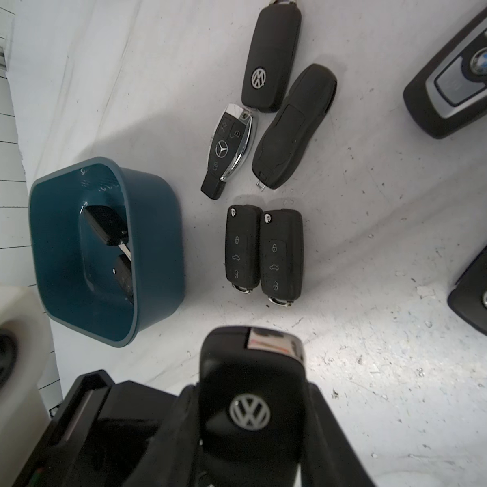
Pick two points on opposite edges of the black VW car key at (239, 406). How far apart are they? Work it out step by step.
True span ≈ 3.2 cm
Edges: (199, 406), (304, 406)
Span in pixels = 304 - 199 = 105 px
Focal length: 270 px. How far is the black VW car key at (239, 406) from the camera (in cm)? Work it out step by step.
Distance = focal length * true span / span in pixels = 270 * 3.2 / 105 = 8.2 cm
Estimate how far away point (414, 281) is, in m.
0.166
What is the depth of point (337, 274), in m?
0.193
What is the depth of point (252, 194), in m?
0.231
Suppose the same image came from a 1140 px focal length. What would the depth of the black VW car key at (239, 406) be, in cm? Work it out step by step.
Distance = focal length * true span / span in pixels = 1140 * 3.2 / 105 = 34.7 cm
